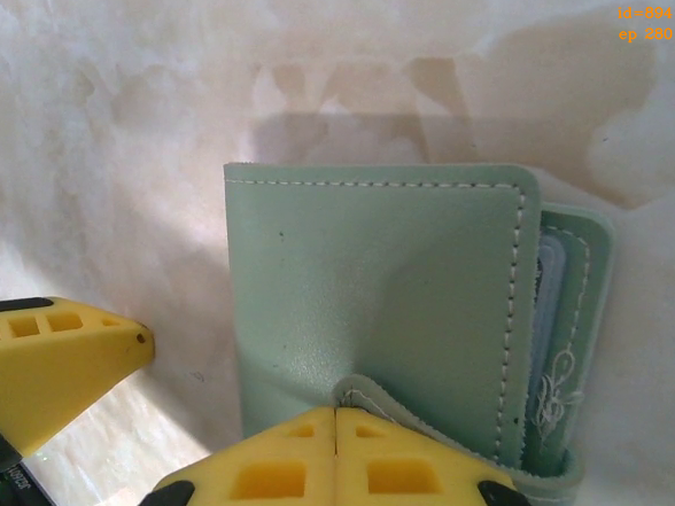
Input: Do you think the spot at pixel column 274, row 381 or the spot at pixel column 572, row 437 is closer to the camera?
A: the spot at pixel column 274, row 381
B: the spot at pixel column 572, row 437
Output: B
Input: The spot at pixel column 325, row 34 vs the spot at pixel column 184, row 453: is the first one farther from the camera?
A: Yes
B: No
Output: B
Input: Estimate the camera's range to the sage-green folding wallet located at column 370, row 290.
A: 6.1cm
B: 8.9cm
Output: B
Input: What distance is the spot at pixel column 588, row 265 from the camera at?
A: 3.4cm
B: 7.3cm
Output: B
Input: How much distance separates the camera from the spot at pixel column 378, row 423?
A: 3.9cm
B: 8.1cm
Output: B
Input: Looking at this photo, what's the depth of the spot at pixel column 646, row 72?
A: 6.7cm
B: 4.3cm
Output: A
